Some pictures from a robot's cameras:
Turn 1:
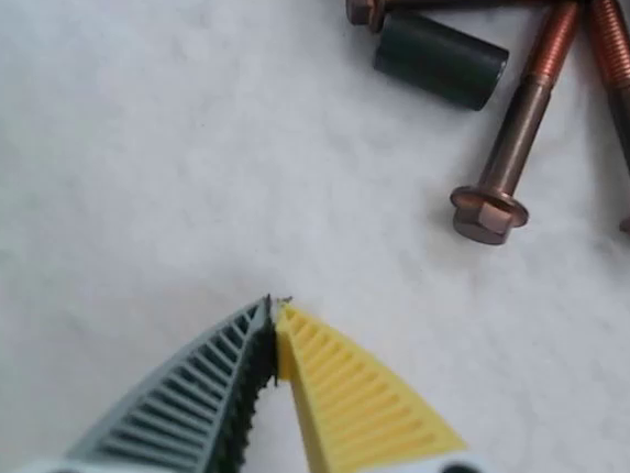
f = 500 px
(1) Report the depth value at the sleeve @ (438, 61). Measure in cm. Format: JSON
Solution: {"result_cm": 13.7}
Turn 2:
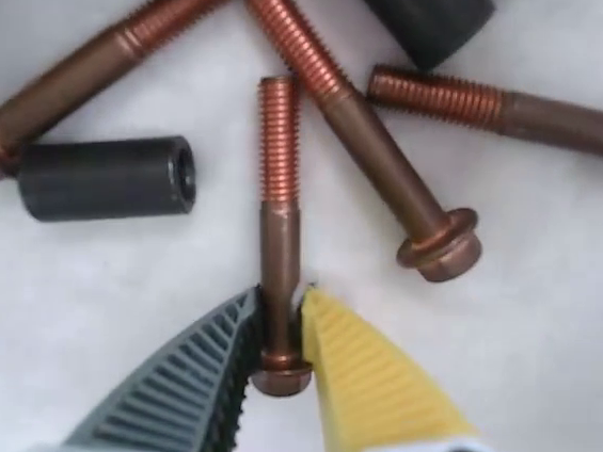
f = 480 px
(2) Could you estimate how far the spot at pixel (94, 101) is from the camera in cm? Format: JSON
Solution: {"result_cm": 11.3}
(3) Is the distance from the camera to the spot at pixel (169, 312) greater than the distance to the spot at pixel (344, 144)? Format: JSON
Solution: {"result": true}
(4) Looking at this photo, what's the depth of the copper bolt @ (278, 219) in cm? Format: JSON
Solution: {"result_cm": 11.2}
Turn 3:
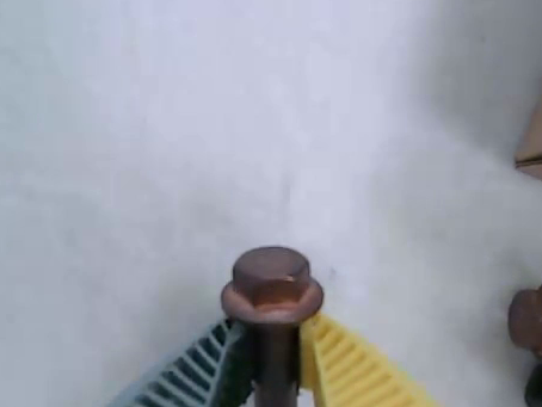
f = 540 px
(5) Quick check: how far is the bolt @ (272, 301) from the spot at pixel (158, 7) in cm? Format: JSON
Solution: {"result_cm": 9.2}
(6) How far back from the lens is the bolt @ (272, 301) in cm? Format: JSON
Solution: {"result_cm": 11.3}
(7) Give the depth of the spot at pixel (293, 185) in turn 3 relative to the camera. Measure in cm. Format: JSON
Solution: {"result_cm": 14.7}
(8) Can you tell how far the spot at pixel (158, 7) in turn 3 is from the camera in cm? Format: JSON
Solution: {"result_cm": 15.5}
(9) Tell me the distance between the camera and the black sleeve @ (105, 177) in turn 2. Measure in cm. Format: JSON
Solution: {"result_cm": 10.1}
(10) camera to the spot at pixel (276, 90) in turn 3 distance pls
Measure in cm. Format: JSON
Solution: {"result_cm": 15.0}
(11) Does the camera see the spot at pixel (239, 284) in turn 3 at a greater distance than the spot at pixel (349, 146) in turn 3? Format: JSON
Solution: {"result": false}
